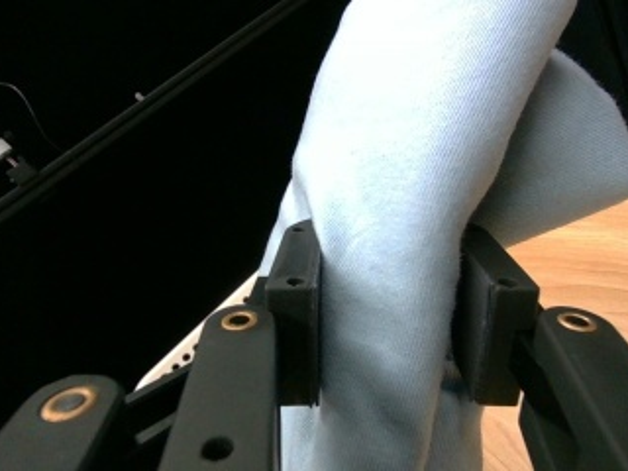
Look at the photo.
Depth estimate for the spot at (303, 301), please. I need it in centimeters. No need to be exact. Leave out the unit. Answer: 8
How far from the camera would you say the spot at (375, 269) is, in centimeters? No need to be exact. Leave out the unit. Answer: 8
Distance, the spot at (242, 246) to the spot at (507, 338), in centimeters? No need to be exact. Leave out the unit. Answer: 117
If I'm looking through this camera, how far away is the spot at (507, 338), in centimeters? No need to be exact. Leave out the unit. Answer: 7
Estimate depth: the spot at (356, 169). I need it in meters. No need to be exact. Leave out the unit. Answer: 0.09
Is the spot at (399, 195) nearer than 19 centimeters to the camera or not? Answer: Yes.
